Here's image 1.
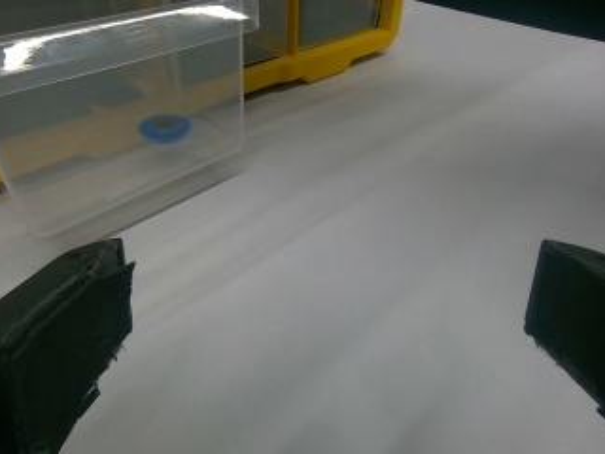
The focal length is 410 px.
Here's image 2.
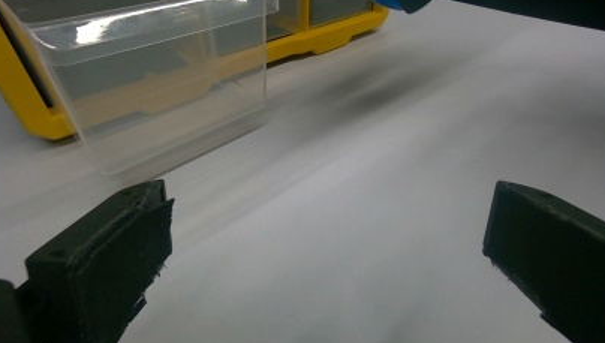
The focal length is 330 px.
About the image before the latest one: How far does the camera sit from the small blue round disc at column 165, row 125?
~195 mm.
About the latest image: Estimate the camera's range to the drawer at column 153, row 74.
~170 mm.
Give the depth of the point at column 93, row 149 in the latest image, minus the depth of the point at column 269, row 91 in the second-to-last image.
-176 mm.
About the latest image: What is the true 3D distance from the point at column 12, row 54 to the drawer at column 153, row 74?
~92 mm.
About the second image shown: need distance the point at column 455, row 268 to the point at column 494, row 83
~236 mm.
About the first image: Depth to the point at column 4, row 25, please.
~202 mm.
